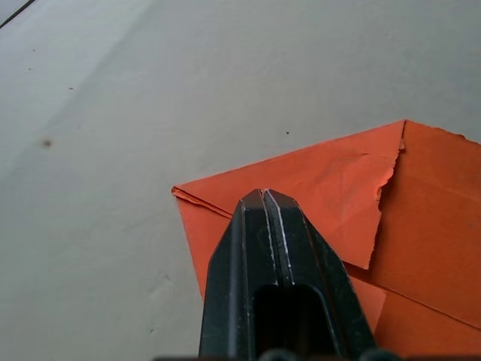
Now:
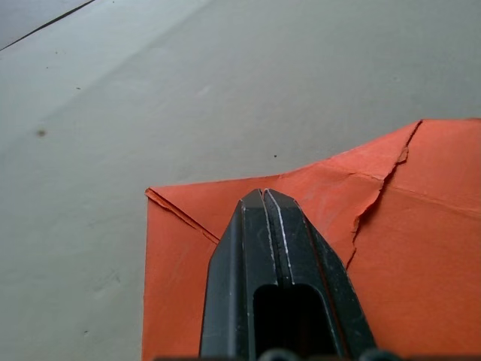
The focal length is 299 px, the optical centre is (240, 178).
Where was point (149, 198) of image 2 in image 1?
[177, 197]
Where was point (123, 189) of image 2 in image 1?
[148, 190]
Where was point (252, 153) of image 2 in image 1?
[266, 133]
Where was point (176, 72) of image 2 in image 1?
[169, 57]
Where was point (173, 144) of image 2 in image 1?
[186, 136]
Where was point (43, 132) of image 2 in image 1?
[49, 141]
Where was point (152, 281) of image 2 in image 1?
[202, 274]
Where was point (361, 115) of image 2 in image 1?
[361, 80]
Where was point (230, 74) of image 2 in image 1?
[225, 52]
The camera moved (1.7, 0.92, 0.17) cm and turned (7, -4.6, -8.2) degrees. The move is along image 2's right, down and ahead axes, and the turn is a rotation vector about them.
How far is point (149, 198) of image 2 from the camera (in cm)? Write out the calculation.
Same point in image 1: (177, 197)
Lens distortion: small
Without the rotation = (177, 197) rotated by (-7, 4.6, 8.2) degrees = (196, 226)
Disparity in x = 196 - 149 = 47 px
Pixels from centre = 196 - 240 = -44 px
Depth = (focal length * move right - pixels from centre * move ahead) / disparity = (299 * 1.7 - (-44) * 0.17) / 47 = (508.3 - (-7.48)) / 47 = 515.78 / 47 = 11.0 cm
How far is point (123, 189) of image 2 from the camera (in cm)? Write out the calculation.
Same point in image 1: (148, 190)
Lens distortion: small
Without the rotation = (148, 190) rotated by (-7, 4.6, 8.2) degrees = (170, 215)
Disparity in x = 170 - 123 = 47 px
Pixels from centre = 170 - 240 = -70 px
Depth = (focal length * move right - pixels from centre * move ahead) / disparity = (299 * 1.7 - (-70) * 0.17) / 47 = (508.3 - (-11.9)) / 47 = 520.2 / 47 = 11.1 cm
